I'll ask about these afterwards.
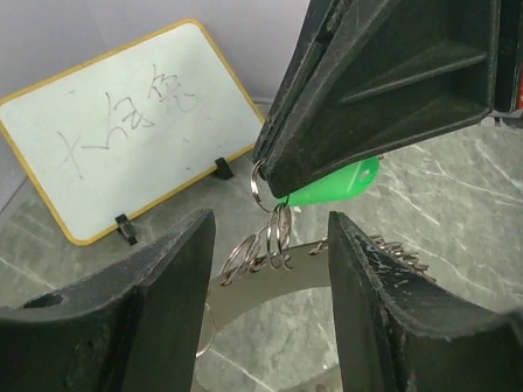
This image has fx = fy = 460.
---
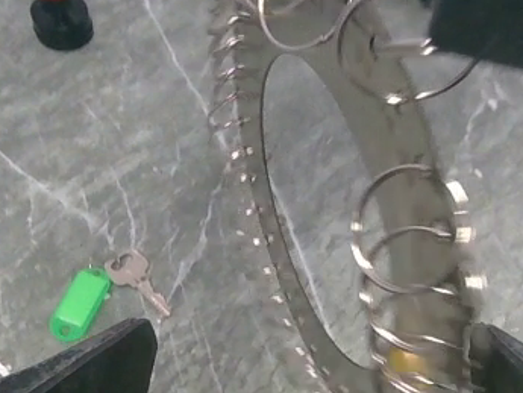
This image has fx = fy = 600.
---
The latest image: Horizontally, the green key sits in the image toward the left.
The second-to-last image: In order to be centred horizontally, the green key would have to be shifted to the left.
